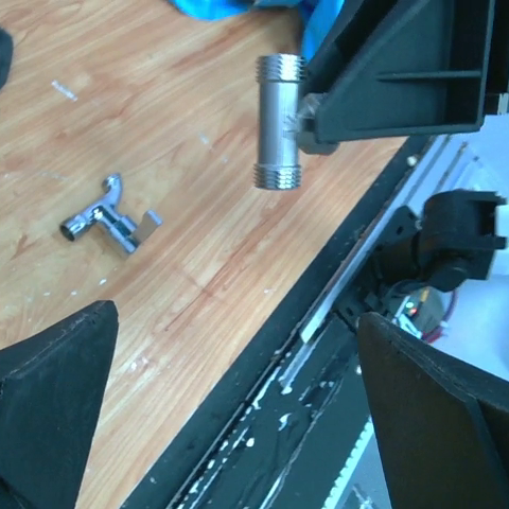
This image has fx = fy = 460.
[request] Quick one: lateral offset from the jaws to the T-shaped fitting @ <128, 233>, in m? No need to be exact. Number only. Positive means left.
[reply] +0.10
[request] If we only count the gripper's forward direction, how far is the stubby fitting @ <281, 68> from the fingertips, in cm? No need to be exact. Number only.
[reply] 8
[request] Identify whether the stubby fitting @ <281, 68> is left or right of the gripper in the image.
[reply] right
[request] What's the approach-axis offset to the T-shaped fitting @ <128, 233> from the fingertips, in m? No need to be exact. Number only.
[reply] 0.18
